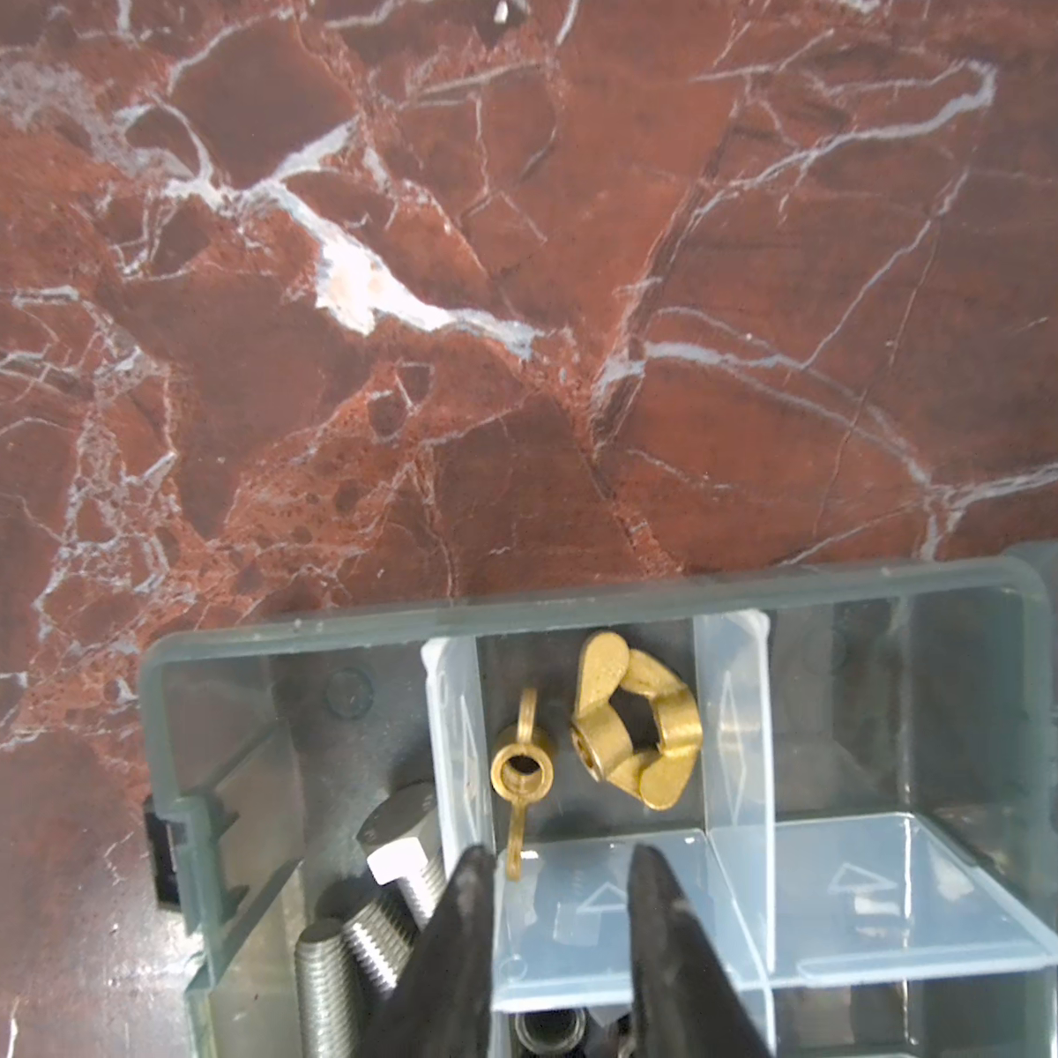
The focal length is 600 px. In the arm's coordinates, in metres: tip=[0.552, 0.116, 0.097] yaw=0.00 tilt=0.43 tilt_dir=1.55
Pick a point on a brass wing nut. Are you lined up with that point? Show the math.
Brass wing nut: at (649, 773)
Going straight down, the gripper lands at: (560, 704)
Gap right in the picture ≈ 0.025 m
Gap up in the picture ≈ -0.014 m
Picture right, in the arm's axes = (cos(yaw), sin(yaw)) = (cos(0.00), sin(0.00)) = (1.000, 0.000)
Picture up, in the arm's axes = (-sin(yaw), cos(yaw)) = (0.000, 1.000)
Move = gap right × picture right + gap up × picture up = 0.025 × (1.000, 0.000) + (-0.014) × (0.000, 1.000) = (0.025, -0.014) m
Target = tip + move = (0.552, 0.116) + (0.025, -0.014) = (0.577, 0.102) m
Distance to move = √(0.025² + (-0.014)²) = 0.029 m
Lined up (within 0.02 m)? 0.029 ≥ 0.02, so no
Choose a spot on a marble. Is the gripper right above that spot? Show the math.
Marble: at (232, 310)
Going straight down, the gripper lands at: (560, 704)
Gap right in the picture ≈ -0.094 m
Gap up in the picture ≈ 0.106 m
Picture right, in the arm's axes = (cos(yaw), sin(yaw)) = (cos(0.00), sin(0.00)) = (1.000, 0.000)
Picture up, in the arm's axes = (-sin(yaw), cos(yaw)) = (0.000, 1.000)
Move = gap right × picture right + gap up × picture up = -0.094 × (1.000, 0.000) + 0.106 × (0.000, 1.000) = (-0.094, 0.106) m
Target = tip + move = (0.552, 0.116) + (-0.094, 0.106) = (0.458, 0.222) m
Distance to move = √((-0.094)² + 0.106²) = 0.142 m
Lined up (within 0.02 m)? 0.142 ≥ 0.02, so no
